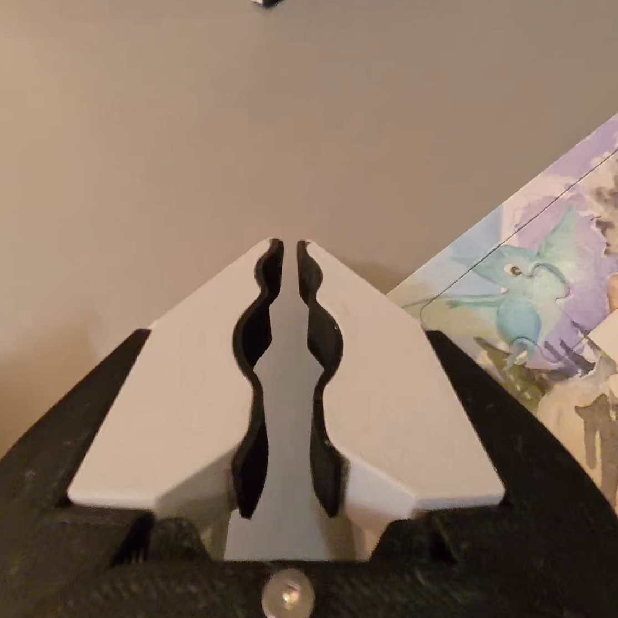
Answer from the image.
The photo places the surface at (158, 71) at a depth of 217 millimeters.
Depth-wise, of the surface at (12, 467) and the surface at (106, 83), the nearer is the surface at (12, 467).
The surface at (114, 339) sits 178 millimeters from the camera.
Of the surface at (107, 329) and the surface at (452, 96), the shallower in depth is the surface at (107, 329).
